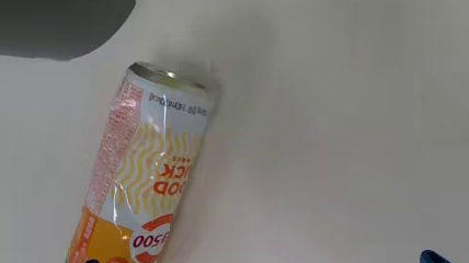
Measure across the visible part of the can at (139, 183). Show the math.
Physical size ≈ 5.2 cm
Edges: (93, 168), (181, 197)
Size in the image = sqrt((181 - 93)^2 + (197 - 168)^2) = 93 px
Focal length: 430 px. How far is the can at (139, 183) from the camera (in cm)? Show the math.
Distance from the camera = focal length * physical size / size in the image = 430 * 5.2 / 93 = 24.0 cm
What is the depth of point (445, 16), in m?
0.213
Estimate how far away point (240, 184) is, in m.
0.260
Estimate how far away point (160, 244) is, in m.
0.255
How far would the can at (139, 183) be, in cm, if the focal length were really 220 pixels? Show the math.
Distance from the camera = focal length * physical size / size in the image = 220 * 5.2 / 93 = 12.3 cm
